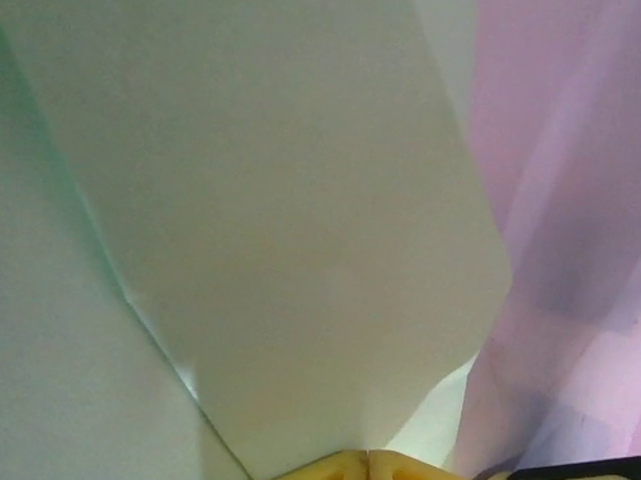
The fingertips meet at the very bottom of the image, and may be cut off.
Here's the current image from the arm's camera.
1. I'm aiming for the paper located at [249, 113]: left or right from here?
left
